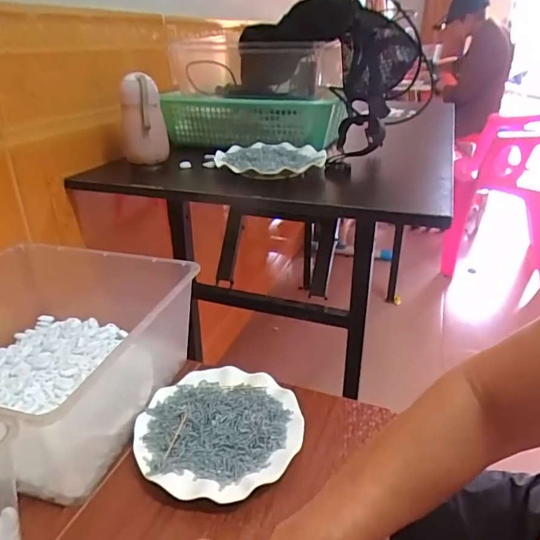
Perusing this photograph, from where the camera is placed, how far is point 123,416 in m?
0.517

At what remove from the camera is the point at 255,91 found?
0.966 meters

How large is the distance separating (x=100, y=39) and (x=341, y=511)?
88.5cm

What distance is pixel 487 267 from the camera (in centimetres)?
208.1

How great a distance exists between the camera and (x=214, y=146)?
0.941m

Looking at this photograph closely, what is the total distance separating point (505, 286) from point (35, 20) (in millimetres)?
2050

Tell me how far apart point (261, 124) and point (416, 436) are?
0.677 m

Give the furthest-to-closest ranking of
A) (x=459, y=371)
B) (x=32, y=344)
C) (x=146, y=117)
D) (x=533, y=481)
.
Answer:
(x=146, y=117)
(x=32, y=344)
(x=533, y=481)
(x=459, y=371)

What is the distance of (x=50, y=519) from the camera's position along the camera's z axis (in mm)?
437

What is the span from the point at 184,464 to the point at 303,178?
17.55 inches

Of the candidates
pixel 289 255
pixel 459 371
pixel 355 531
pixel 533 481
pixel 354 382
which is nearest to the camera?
pixel 355 531

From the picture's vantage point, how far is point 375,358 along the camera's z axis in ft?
6.175

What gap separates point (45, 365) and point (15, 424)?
238mm

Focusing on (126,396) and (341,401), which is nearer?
(126,396)

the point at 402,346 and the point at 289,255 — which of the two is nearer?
the point at 402,346

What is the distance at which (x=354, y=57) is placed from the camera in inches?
34.01

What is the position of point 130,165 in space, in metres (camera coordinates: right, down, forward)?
(-0.246, -0.184, 0.797)

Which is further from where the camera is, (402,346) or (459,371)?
(402,346)

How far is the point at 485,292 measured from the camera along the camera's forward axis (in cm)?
201.9

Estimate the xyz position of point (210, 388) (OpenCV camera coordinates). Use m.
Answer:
(-0.074, 0.149, 0.568)

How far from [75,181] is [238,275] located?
146.8cm

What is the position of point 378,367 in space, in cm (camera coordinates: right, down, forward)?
(45.1, 40.6, 188.4)

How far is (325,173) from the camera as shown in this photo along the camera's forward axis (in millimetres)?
741
